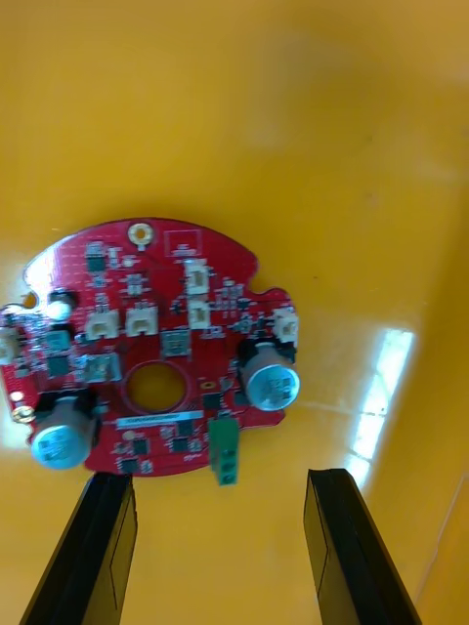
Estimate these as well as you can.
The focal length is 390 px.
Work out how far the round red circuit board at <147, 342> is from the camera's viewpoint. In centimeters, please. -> Looks like 11.6 cm.
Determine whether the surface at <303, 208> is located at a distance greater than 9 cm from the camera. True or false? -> true
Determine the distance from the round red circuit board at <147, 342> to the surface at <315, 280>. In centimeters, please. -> About 6.0 cm, straight-line.
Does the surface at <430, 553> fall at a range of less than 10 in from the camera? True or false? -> true
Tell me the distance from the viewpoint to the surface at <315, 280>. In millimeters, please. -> 131 mm from the camera.
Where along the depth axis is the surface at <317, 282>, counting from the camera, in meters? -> Somewhere near 0.132 m.
